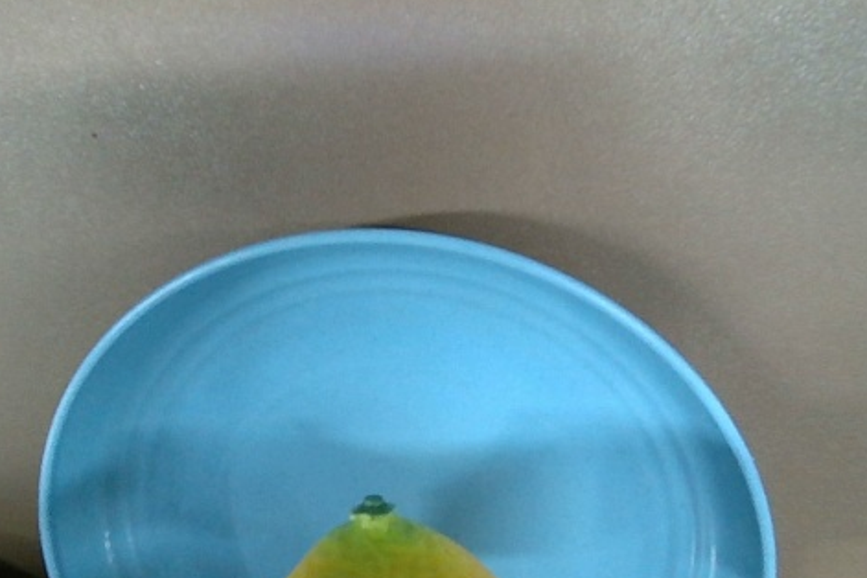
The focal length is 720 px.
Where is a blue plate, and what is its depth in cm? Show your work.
Pixel: (442, 374)
Opposite edges: (46, 451), (763, 489)
Apparent size = √((763 − 46)² + (489 − 451)²) = 718 px
Actual size ≈ 18.0 cm
Distance = focal length × actual size / apparent size = 720 × 18.0 / 718 = 18.1 cm
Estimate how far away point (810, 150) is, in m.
0.16
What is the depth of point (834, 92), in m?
0.16
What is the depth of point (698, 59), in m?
0.16
